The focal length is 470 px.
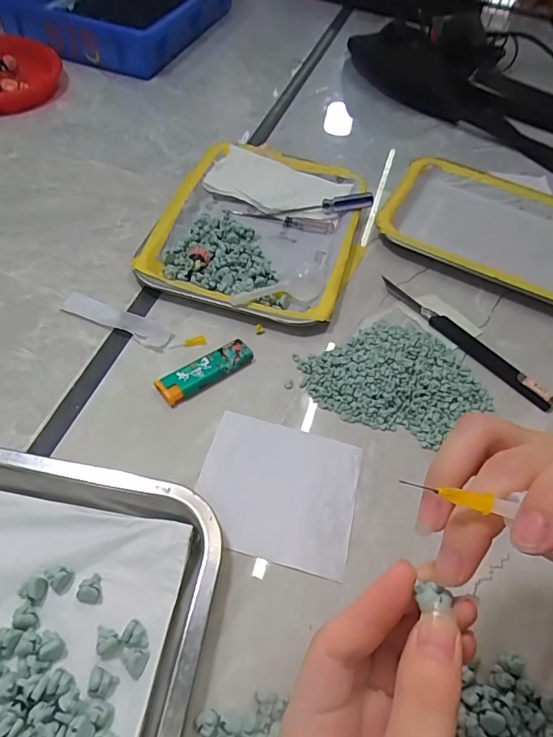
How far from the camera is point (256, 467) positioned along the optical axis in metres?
0.34

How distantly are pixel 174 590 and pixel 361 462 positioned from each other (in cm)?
15.5

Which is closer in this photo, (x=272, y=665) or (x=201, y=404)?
(x=272, y=665)

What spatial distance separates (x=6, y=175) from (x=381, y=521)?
1.749ft

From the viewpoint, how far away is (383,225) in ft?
1.63

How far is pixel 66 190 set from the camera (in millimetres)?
517

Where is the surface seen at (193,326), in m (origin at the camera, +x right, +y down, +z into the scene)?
(-0.073, -0.037, 0.415)

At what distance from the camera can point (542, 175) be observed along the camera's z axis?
2.173ft

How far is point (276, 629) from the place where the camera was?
27.7cm

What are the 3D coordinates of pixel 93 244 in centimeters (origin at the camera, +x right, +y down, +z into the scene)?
(-18.1, -12.2, 46.5)

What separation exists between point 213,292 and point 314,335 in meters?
0.10

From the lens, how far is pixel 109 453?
0.33m

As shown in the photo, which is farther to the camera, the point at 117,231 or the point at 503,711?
the point at 117,231

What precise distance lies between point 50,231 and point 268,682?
1.445ft

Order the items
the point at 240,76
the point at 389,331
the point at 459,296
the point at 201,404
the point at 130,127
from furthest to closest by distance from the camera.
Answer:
1. the point at 240,76
2. the point at 130,127
3. the point at 459,296
4. the point at 389,331
5. the point at 201,404

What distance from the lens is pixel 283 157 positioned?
571mm

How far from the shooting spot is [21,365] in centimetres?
37.1

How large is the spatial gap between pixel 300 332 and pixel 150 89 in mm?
515

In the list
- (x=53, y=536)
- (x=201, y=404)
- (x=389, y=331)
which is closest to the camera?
(x=53, y=536)

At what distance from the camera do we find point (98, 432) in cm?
34.1

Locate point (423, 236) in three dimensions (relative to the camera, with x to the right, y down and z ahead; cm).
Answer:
(18.1, -16.2, 57.7)

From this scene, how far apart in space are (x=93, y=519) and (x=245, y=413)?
12.9 cm

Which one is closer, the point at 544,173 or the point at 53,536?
the point at 53,536
